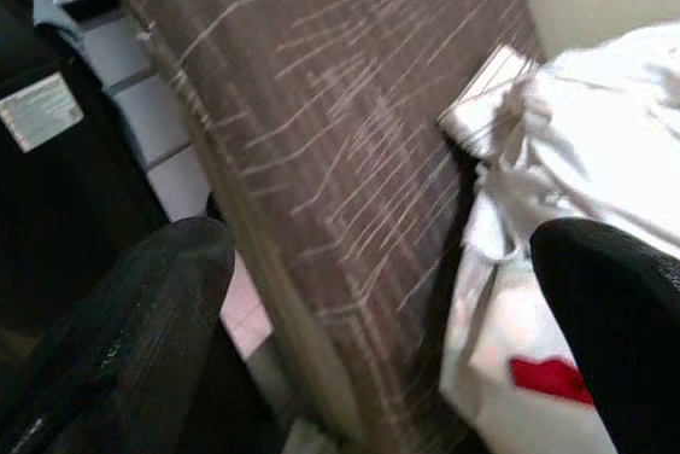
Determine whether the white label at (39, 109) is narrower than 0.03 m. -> nope
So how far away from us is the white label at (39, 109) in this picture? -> 0.44 m
